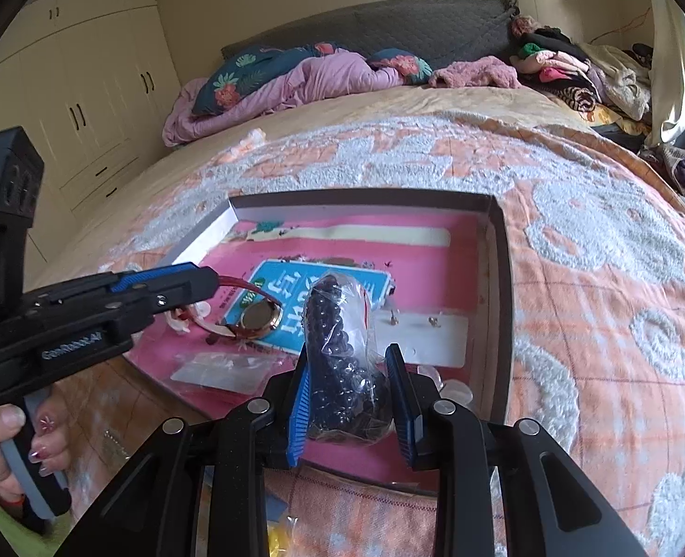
The range from the camera to the bead bag at [344, 371] is 10 cm.
The bead bag at [344, 371] and the spot at [141, 184] are 122 cm apart.
Between the spot at [346, 268] and the spot at [294, 87], the object deeper in the scene is the spot at [294, 87].
Of the spot at [319, 61] and the spot at [282, 386], the lower depth value goes to the spot at [282, 386].
Seen from the camera, of the spot at [333, 191] and the spot at [141, 184] the further one is the spot at [141, 184].
Looking through the camera, the spot at [348, 158] is about 44 cm away.
The vector from the spot at [282, 386] to the spot at [319, 61] has a length of 148 cm.
From the spot at [348, 158] to the spot at [294, 87] it is 106 cm.
